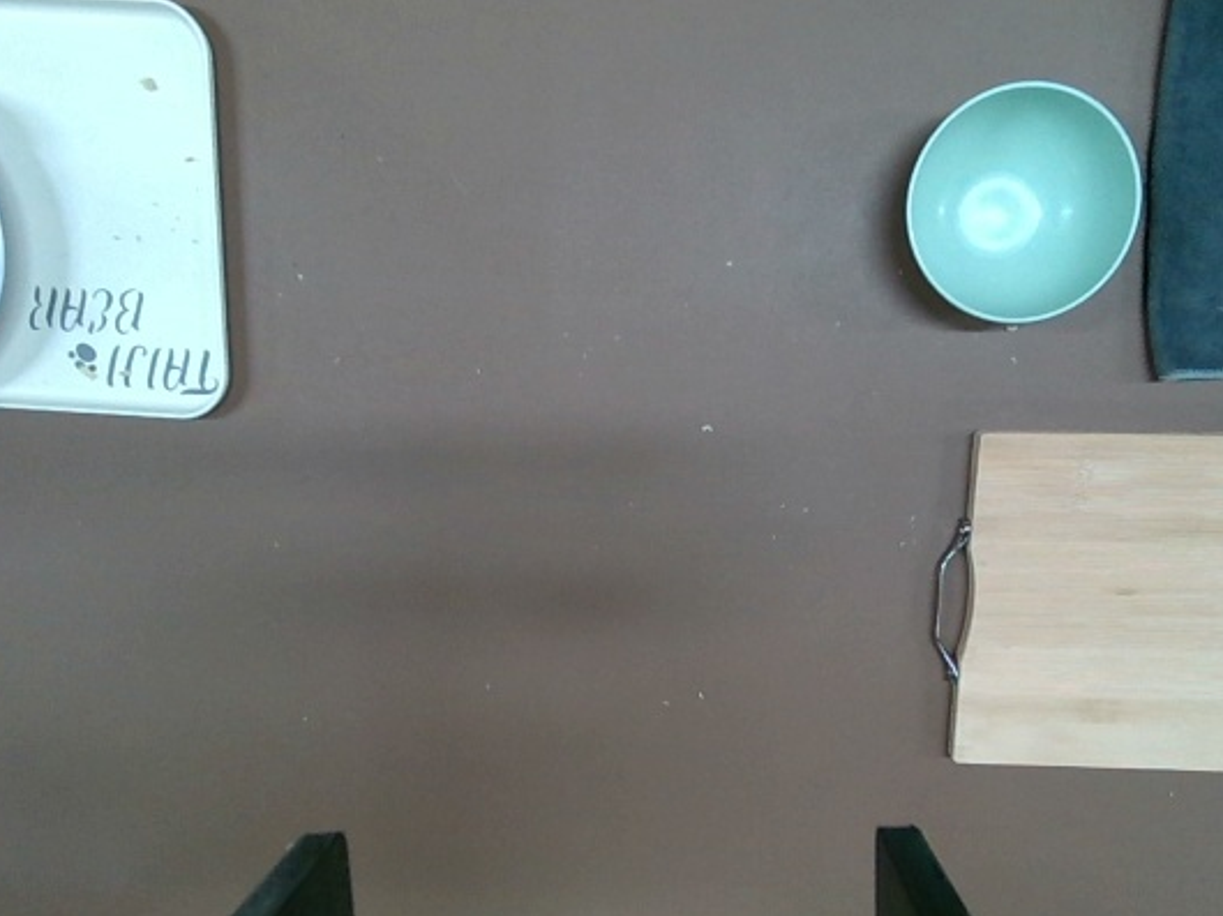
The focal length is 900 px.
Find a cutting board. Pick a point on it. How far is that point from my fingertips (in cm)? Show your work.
Where the fingertips would meet: at (615, 843), depth ≈ 16.4 cm
Cutting board: at (1148, 624), depth ≈ 60.9 cm
Ahead = object depth − fingertip depth = 60.9 − 16.4 = 44.5 cm
Right of the fingertips ≈ 33.6 cm
Down from the fingertips ≈ 1.3 cm
Distance = √(ahead² + right² + down²) = √(44.5² + 33.6² + 1.3²) = 55.8 cm
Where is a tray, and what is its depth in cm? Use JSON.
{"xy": [77, 98], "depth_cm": 58.3}
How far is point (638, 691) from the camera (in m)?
0.65
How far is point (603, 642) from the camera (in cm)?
64.4
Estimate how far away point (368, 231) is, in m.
0.59
